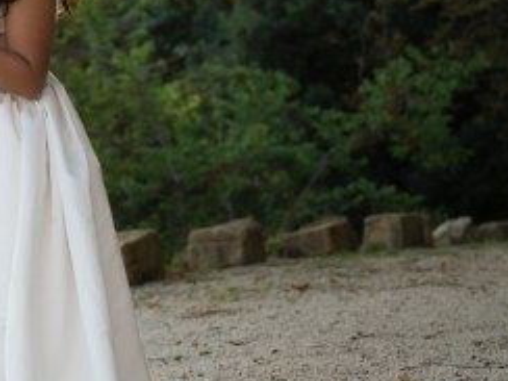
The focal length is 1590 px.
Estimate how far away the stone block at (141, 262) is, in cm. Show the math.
Edge pixels: (136, 229), (149, 283)
Real size ≈ 33.2 cm
Size in pixels = √((149 − 136)² + (283 − 229)²) = 56 px
Distance = focal length × real size ÷ size in pixels = 1590 × 33.2 ÷ 56 = 942.6 cm
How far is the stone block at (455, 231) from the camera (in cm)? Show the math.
Edge pixels: (432, 234), (473, 228)
Real size ≈ 32.4 cm
Size in pixels = √((473 − 432)² + (234 − 228)²) = 41 px
Distance = focal length × real size ÷ size in pixels = 1590 × 32.4 ÷ 41 = 1256.5 cm
